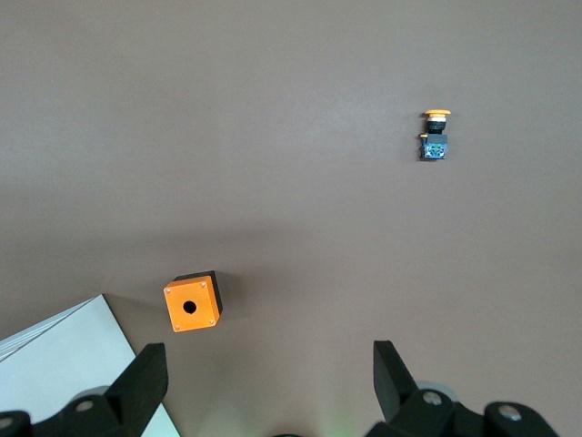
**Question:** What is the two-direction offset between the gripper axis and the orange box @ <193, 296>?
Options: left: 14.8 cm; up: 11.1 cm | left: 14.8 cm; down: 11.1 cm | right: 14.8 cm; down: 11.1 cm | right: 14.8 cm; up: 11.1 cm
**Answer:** left: 14.8 cm; down: 11.1 cm

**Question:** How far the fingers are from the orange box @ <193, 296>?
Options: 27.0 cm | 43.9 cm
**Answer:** 43.9 cm

